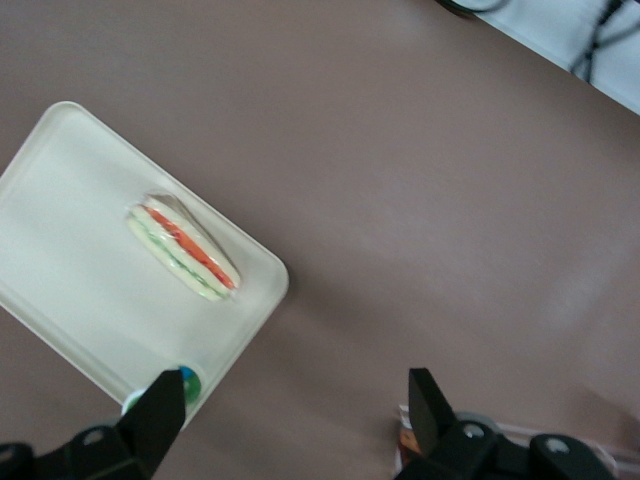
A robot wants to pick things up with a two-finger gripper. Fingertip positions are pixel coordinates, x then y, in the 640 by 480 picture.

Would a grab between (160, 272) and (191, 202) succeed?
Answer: Yes

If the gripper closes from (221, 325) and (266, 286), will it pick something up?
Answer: No

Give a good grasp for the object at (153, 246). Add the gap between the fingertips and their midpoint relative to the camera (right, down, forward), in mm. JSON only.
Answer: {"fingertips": [[164, 270], [211, 229]], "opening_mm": 74, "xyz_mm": [-156, 11, 442]}

